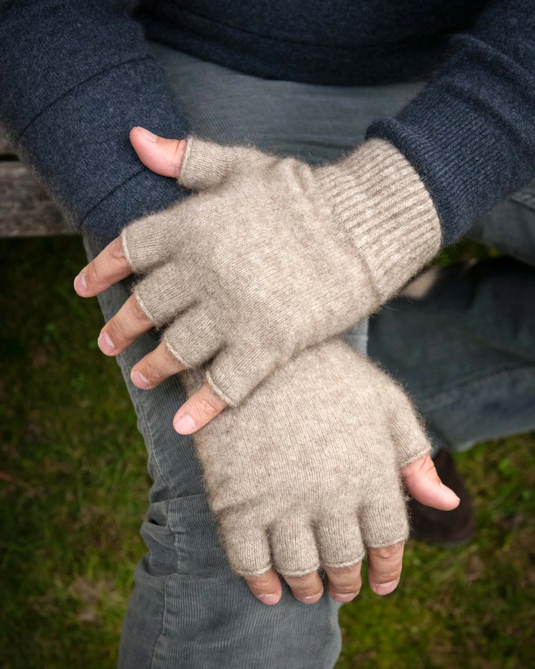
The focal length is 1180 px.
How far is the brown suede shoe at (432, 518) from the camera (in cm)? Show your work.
Opposite edges: (440, 449), (450, 546)
Real size across the view ≈ 7.0 cm
Size in the image = √((450 - 440)² + (546 - 449)²) = 98 px
Depth = focal length · real size / size in the image = 1180 · 7.0 / 98 = 84.3 cm
